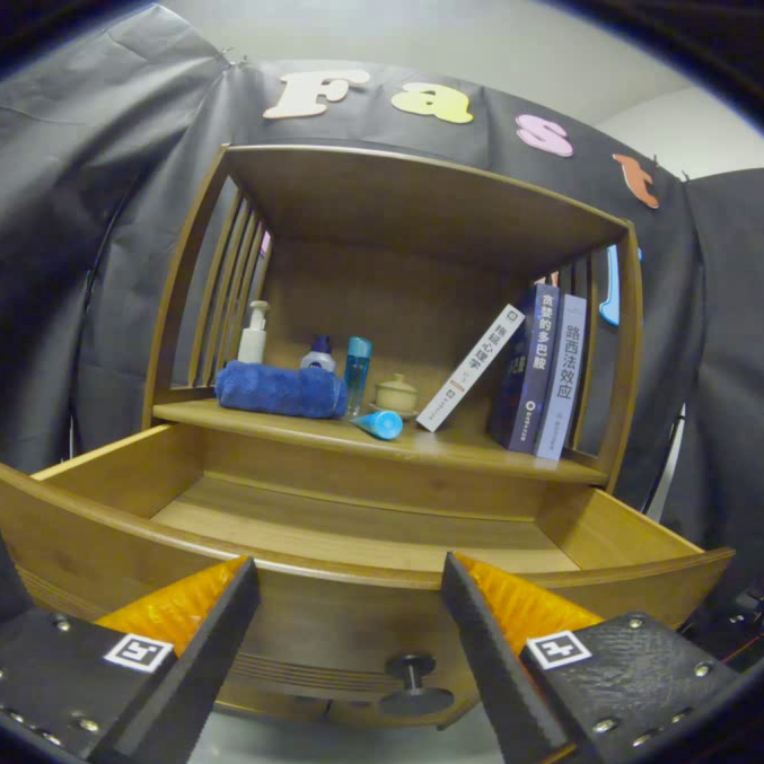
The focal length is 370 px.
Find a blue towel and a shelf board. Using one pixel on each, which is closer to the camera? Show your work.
Blue towel: at (305, 393), depth ≈ 45.2 cm
Shelf board: at (506, 464), depth ≈ 36.4 cm
Compare the depths: 36.4 < 45.2
Closer to the camera: shelf board
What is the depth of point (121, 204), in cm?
54.5
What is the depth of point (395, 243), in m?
0.60
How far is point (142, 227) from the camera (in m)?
0.59
